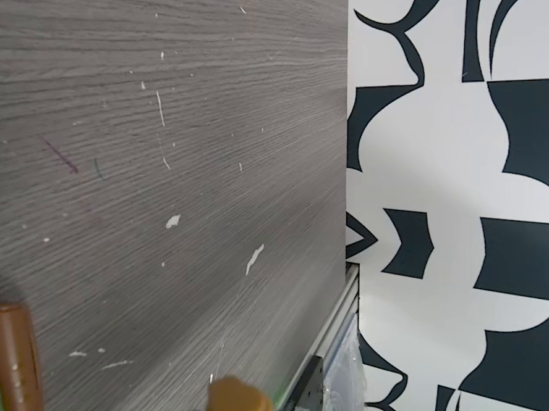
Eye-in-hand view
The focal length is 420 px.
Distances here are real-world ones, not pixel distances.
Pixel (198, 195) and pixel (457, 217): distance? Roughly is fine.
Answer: That's roughly 460 millimeters.
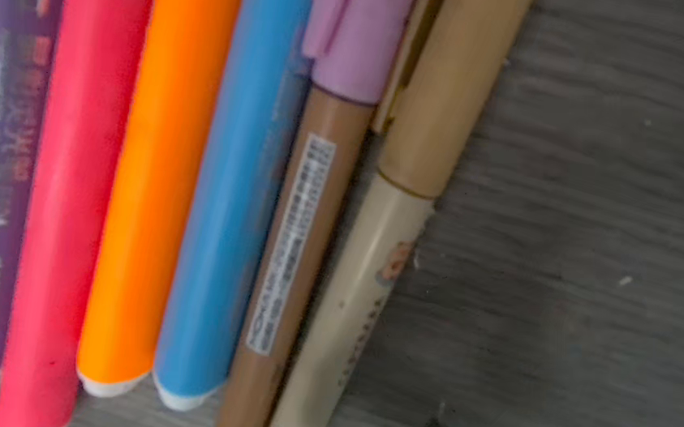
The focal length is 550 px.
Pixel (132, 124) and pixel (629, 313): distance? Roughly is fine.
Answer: That's roughly 99 millimeters.
